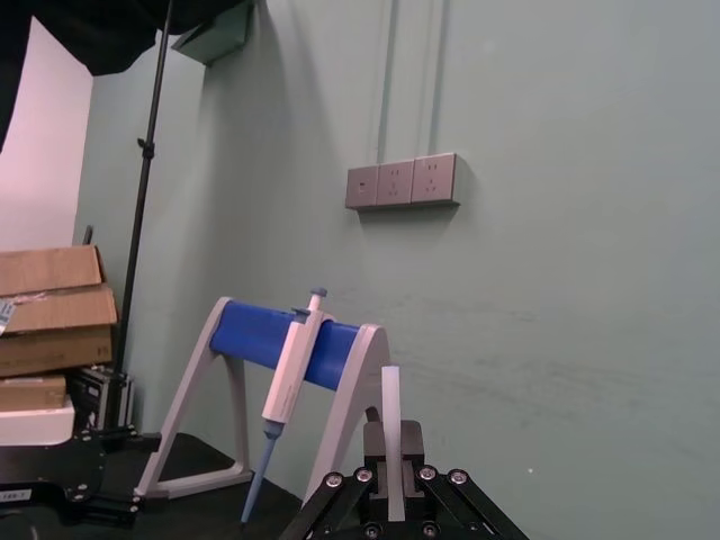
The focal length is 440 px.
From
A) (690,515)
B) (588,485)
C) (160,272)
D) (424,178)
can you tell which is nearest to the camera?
(690,515)

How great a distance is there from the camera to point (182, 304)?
145.0 cm

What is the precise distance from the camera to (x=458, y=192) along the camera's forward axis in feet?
2.646

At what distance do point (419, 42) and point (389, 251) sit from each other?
1.435ft

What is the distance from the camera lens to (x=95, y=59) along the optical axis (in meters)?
1.107

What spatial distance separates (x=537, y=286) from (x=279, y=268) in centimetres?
65.4

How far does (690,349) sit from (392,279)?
50.0cm

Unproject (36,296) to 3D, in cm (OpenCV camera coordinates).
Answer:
(-115.7, 6.8, 154.7)

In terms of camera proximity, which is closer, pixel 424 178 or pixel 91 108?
pixel 424 178

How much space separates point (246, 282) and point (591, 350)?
879 mm

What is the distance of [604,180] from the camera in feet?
2.148

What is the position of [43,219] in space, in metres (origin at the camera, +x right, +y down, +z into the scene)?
(-1.636, -0.292, 2.234)

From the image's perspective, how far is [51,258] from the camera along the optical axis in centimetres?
159.4

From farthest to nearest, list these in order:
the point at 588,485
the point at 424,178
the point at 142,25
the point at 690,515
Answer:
the point at 142,25, the point at 424,178, the point at 588,485, the point at 690,515

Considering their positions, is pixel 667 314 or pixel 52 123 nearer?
pixel 667 314

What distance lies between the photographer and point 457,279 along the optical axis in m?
0.800

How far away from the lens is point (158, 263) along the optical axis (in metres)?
1.604

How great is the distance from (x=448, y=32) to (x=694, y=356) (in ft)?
2.313

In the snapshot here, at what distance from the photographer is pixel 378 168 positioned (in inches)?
35.70

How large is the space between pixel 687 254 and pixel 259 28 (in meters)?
1.256

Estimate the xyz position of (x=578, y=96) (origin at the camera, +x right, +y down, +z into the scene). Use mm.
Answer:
(337, -285, 691)

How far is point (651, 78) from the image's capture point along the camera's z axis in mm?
628

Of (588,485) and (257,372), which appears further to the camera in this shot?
(257,372)
